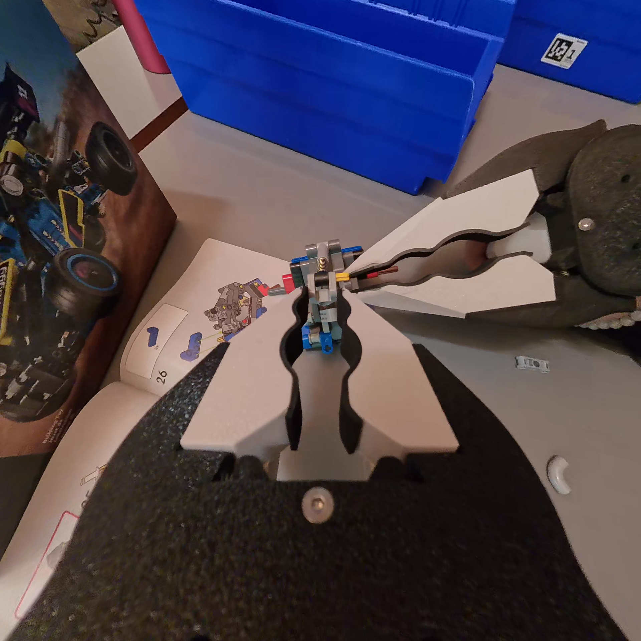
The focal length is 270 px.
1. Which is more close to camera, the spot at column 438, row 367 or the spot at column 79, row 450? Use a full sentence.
Out of the spot at column 438, row 367 and the spot at column 79, row 450, closest to the camera is the spot at column 438, row 367.
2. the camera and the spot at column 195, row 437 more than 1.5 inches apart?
yes
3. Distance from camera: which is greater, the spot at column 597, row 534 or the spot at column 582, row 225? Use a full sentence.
Of the spot at column 597, row 534 and the spot at column 582, row 225, the one farther from the camera is the spot at column 597, row 534.
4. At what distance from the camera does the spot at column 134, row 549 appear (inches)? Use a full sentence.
From the viewpoint of this photo, the spot at column 134, row 549 is 1.7 inches away.
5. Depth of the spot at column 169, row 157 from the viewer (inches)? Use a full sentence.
The spot at column 169, row 157 appears at a camera distance of 10.7 inches.
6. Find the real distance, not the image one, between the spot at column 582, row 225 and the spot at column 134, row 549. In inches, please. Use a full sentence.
Measured point to point, the spot at column 582, row 225 and the spot at column 134, row 549 are 7.4 inches apart.
